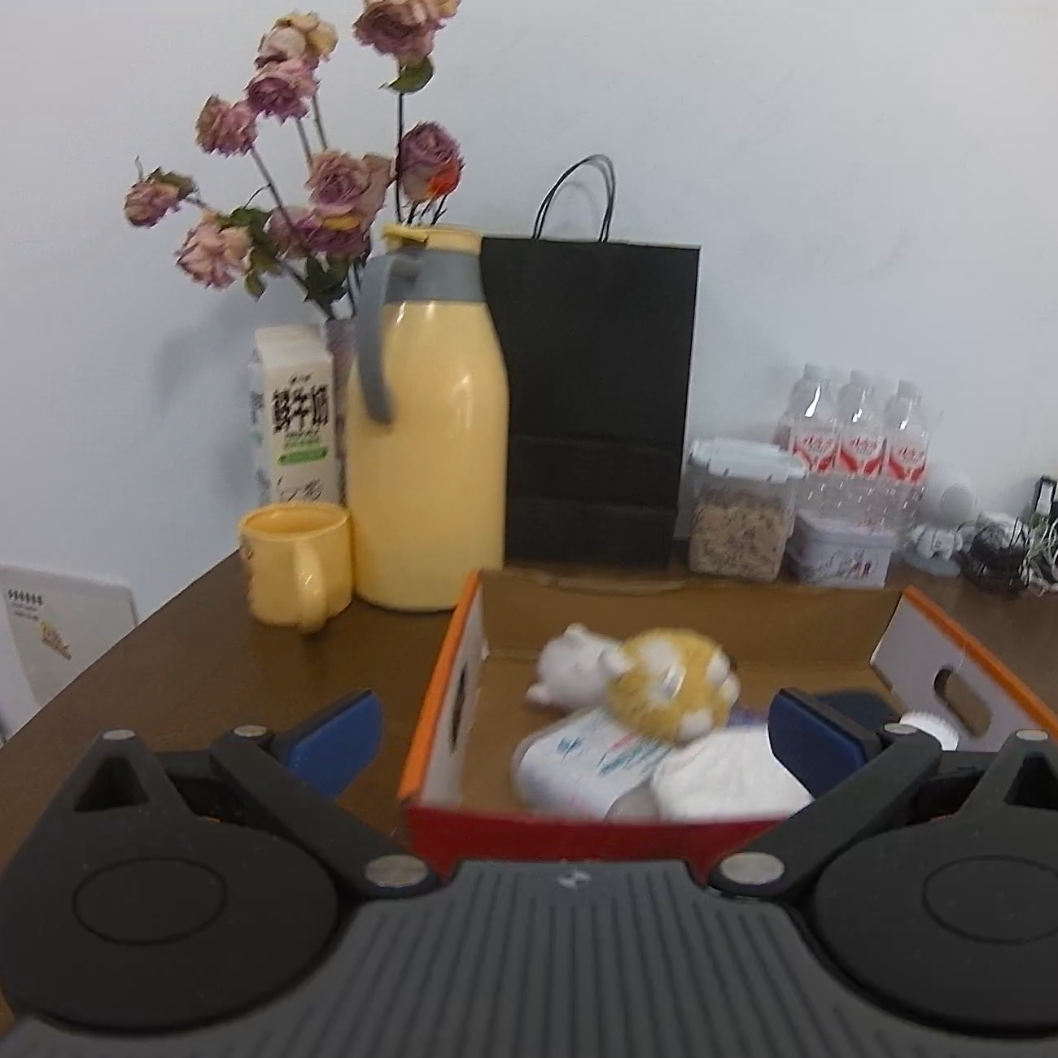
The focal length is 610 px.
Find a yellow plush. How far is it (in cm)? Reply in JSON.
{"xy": [672, 688], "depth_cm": 27.1}
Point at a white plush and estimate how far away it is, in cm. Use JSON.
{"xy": [573, 681], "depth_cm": 34.4}
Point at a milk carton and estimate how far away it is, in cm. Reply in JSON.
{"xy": [293, 413], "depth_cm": 52.8}
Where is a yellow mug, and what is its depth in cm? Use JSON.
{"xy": [293, 545], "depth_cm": 42.1}
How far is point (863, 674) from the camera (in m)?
0.435
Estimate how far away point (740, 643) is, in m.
0.435
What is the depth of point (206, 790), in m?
0.080
